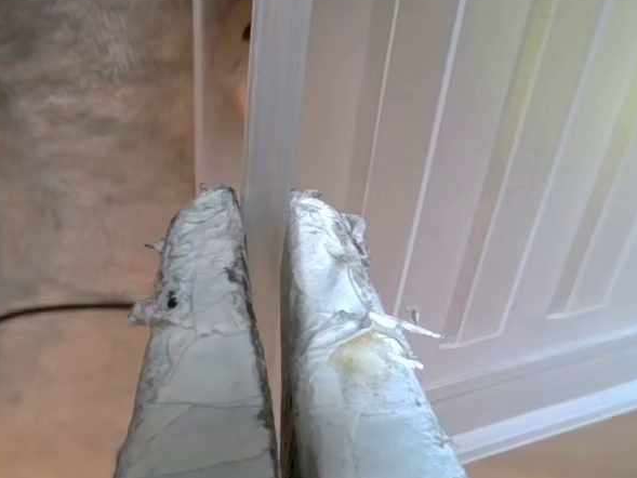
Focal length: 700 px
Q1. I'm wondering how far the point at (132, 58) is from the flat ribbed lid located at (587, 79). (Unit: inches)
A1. roughly 7.8 in

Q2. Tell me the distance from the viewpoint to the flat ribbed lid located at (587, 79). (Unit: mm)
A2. About 225 mm from the camera.

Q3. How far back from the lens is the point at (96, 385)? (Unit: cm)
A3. Close to 64.8 cm.

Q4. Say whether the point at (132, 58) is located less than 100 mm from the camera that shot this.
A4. No.

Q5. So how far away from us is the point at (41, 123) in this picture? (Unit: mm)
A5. Roughly 349 mm.

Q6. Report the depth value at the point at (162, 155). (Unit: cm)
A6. I'd estimate 38.6 cm.

